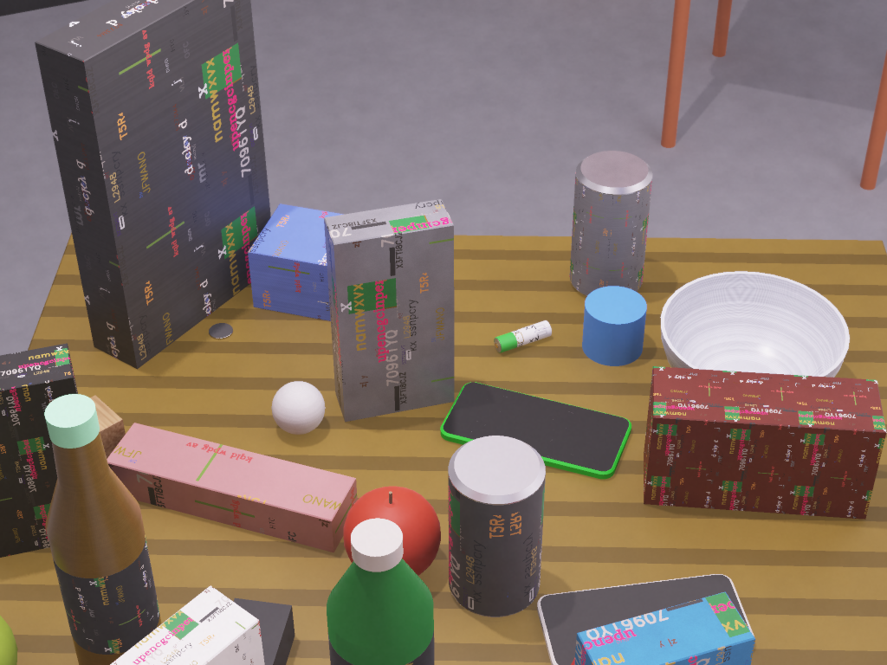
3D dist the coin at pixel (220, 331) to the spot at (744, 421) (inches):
18.7
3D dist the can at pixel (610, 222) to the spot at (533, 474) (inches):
13.8
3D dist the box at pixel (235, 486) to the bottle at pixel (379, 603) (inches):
11.2
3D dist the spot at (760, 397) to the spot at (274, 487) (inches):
14.5
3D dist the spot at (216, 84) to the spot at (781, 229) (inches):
65.7
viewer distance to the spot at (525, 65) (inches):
125.2
